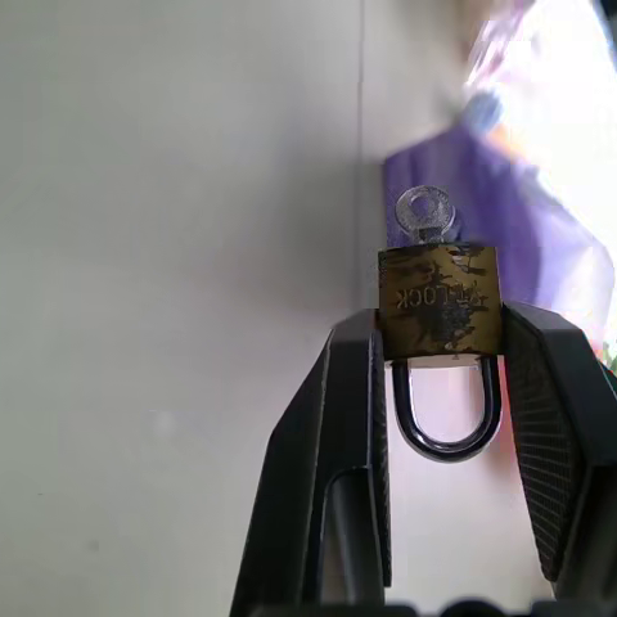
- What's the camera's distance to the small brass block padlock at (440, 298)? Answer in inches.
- About 3.8 inches
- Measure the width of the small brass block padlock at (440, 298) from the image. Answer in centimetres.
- About 2.3 centimetres
